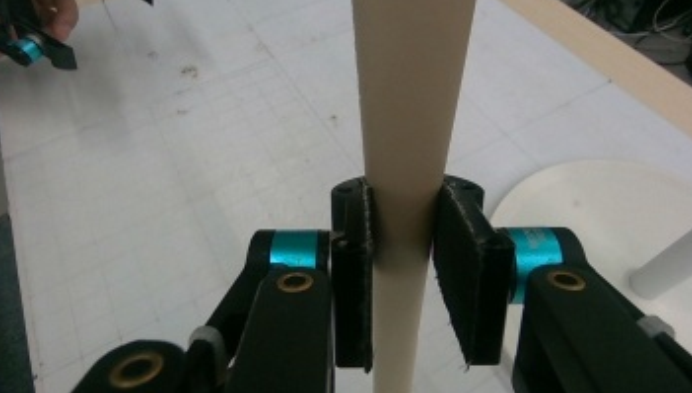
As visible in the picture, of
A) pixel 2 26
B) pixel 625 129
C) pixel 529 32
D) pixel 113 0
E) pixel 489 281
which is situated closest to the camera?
pixel 489 281

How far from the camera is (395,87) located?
0.248 feet

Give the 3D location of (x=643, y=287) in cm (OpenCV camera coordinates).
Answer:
(18.5, 5.6, 25.9)

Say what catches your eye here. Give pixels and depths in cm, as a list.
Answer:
- spoon handle (415, 109): 7.8 cm

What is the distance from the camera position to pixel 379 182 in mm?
92

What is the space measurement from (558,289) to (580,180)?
0.953 feet

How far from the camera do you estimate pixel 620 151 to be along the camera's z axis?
343 millimetres

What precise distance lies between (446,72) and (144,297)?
27.2 cm

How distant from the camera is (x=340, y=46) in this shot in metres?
0.429

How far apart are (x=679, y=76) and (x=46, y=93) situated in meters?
1.652

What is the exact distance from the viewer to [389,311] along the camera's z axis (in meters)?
0.137

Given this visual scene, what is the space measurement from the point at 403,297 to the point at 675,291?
9.36 inches

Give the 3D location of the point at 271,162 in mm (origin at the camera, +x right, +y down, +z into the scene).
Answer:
(-59, -27, 345)

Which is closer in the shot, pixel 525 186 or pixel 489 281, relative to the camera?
pixel 489 281

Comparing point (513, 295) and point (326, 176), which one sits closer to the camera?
point (513, 295)

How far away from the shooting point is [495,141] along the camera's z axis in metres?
0.353

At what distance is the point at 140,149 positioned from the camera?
14.12 inches

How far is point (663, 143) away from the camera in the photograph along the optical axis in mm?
347
